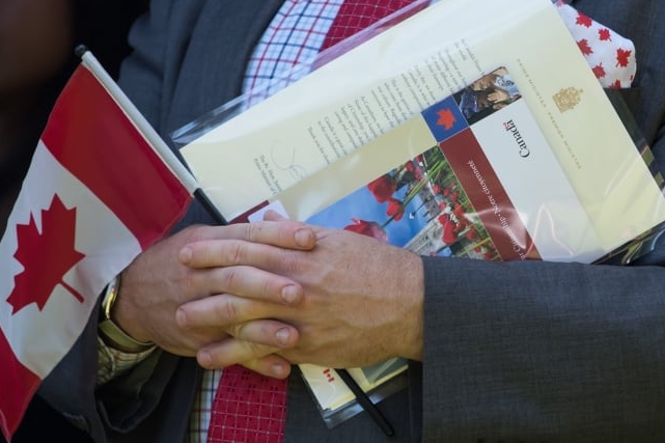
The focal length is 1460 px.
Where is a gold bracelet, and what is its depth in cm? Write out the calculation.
Pixel: (112, 327)
Edges: (106, 285), (128, 352)
Span in pixels = sqrt((128 - 106)**2 + (352 - 285)**2) = 71 px
Real span ~ 5.8 cm
Distance from the camera = focal length * real span / span in pixels = 1460 * 5.8 / 71 = 119.3 cm
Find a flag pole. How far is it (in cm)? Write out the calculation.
Pixel: (196, 194)
Edges: (78, 48), (392, 434)
Span in pixels = sqrt((392 - 78)**2 + (434 - 48)**2) = 498 px
Real span ~ 38.7 cm
Distance from the camera = focal length * real span / span in pixels = 1460 * 38.7 / 498 = 113.5 cm
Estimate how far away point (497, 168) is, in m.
1.123
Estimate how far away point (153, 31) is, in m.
1.368
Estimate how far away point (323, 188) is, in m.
1.135
